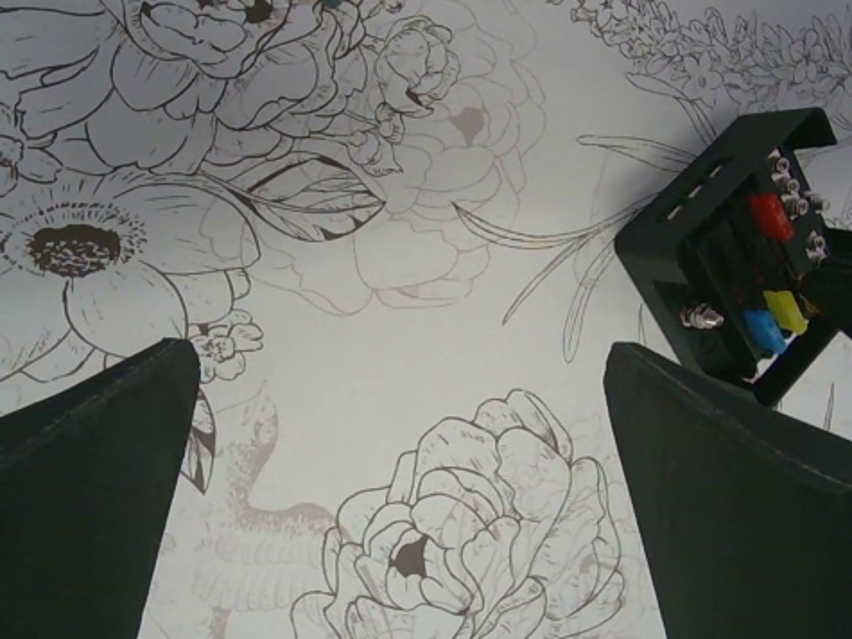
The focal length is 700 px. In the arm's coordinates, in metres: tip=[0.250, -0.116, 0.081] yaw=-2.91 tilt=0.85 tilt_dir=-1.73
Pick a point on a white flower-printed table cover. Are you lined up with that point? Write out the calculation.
White flower-printed table cover: pixel (113, 142)
Going straight down, the gripper lands at: (287, 301)
Error right in the image ≈ -0.049 m
Error up in the image ≈ 0.049 m
Image right, in the arm's axes = (cos(yaw), sin(yaw)) = (cos(-2.91), sin(-2.91)) = (-0.973, -0.230)
Image up, in the arm's axes = (-sin(yaw), cos(yaw)) = (0.230, -0.973)
Move = error right × image right + error up × image up = -0.049 × (-0.973, -0.230) + 0.049 × (0.230, -0.973) = (0.059, -0.036) m
New position = tip + move = (0.250, -0.116) + (0.059, -0.036) = (0.309, -0.152) m
Distance to move = √(0.059² + (-0.036)²) = 0.069 m
Lined up (within 0.02 m)? 0.069 ≥ 0.02, so no
